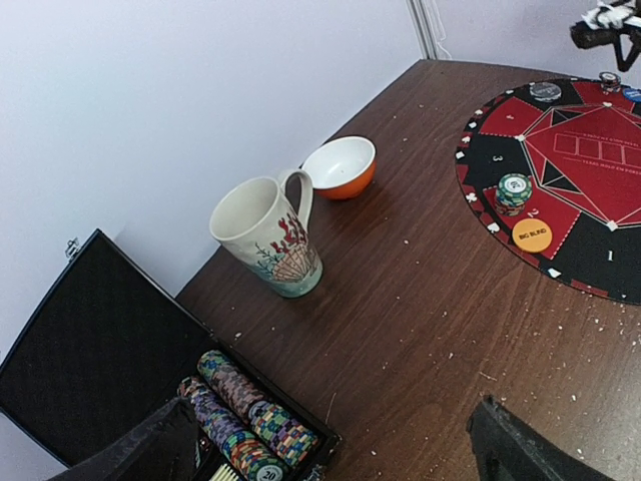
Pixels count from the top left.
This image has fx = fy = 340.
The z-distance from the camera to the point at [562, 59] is 525 mm.
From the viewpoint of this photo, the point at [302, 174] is 416 mm away.
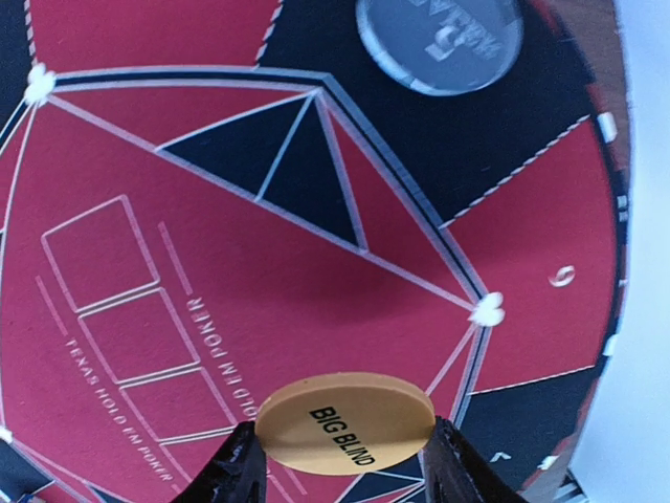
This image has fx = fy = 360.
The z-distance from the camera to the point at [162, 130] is 108 mm.
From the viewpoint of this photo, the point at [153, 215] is 115 mm away.
